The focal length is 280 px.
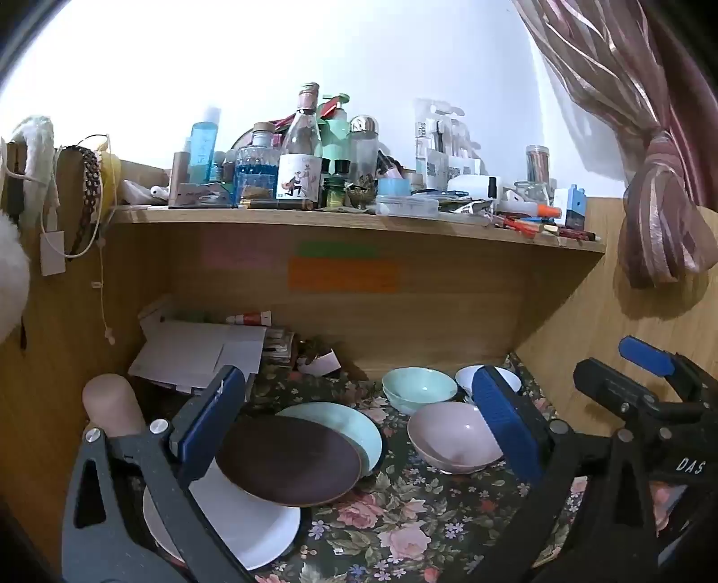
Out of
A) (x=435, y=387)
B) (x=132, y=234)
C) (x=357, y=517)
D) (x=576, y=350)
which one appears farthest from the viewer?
(x=435, y=387)

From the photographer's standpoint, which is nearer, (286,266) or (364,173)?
(364,173)

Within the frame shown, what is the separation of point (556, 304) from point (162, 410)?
2.474 feet

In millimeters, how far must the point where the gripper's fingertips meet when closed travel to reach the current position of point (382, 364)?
458

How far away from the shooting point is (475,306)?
56.2 cm

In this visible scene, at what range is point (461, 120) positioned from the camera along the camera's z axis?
42.9cm

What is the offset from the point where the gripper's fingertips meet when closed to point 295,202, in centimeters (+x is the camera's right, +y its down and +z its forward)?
(-6.8, -12.8, 14.9)

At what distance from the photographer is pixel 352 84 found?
0.434m

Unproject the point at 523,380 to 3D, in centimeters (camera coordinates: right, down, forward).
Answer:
(35.7, 19.8, 49.8)

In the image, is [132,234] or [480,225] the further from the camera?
[132,234]

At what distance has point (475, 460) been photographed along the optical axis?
332 mm

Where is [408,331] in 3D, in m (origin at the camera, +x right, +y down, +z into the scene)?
(0.101, 0.086, 0.558)

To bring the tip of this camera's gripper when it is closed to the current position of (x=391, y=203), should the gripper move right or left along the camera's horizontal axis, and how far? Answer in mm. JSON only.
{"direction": "right", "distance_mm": 31}

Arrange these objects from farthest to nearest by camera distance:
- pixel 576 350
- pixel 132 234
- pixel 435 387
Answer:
pixel 435 387, pixel 576 350, pixel 132 234

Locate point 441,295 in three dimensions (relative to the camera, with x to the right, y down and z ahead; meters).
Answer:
(0.168, 0.012, 0.547)

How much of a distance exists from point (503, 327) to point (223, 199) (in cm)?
61.6

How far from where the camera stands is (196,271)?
18.68 inches

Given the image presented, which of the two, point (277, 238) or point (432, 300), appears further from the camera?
point (432, 300)

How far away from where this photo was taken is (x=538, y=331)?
19.85 inches

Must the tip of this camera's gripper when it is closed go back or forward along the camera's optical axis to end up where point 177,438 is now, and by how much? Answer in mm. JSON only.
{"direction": "back", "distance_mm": 73}

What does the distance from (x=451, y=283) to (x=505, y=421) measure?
0.488m

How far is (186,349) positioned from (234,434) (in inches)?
6.09

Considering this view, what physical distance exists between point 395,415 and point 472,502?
226 mm

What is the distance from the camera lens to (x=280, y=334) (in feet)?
1.590

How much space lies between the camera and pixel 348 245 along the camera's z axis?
0.502 meters

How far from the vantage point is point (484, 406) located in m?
0.094

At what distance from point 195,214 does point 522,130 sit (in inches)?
26.55
